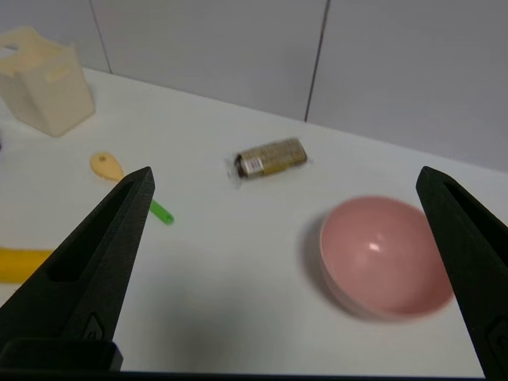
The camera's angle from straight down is 41°.
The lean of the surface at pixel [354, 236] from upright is 38°.
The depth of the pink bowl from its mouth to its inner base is 5.8 cm.
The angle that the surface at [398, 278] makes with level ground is 15°.
